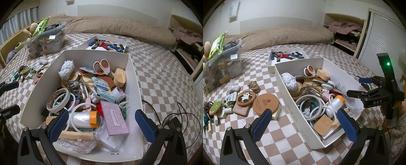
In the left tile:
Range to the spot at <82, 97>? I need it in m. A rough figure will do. 0.23
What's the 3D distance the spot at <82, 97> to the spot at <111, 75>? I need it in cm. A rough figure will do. 14
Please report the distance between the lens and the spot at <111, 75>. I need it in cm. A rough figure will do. 30
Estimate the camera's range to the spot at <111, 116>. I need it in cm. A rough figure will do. 17
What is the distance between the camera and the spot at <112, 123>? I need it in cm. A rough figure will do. 16
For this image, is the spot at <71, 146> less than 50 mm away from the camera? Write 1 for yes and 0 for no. 0
